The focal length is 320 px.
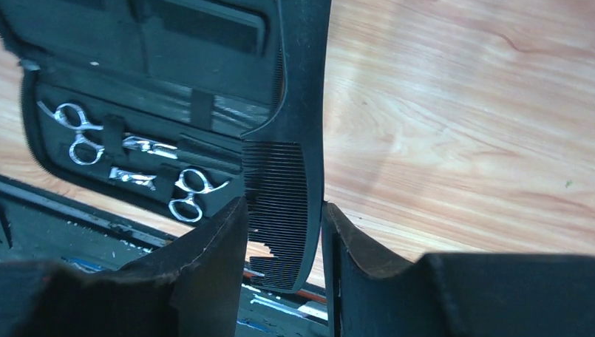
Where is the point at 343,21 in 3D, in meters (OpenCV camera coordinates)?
(0.028, -0.090, 0.193)

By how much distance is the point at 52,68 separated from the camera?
242mm

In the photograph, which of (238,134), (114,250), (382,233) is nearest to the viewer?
(238,134)

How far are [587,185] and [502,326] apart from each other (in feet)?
0.823

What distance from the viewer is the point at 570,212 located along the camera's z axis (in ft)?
0.728

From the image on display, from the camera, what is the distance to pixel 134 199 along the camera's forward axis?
289mm

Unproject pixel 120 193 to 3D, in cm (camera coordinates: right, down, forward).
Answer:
(-16.3, 2.3, 29.0)

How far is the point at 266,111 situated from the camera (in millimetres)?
222

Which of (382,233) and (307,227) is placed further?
(382,233)

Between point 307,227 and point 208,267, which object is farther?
point 307,227

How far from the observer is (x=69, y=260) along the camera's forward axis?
0.381 m

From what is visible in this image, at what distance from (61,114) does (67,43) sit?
0.208 feet

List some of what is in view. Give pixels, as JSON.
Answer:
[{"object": "slim black plastic comb", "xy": [301, 103]}]

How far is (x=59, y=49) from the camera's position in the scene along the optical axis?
23.3 cm

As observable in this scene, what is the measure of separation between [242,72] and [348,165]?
10.2cm

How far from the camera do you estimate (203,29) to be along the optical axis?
0.192m

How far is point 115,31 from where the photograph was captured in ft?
0.687

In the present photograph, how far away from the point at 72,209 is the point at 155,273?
0.354 meters
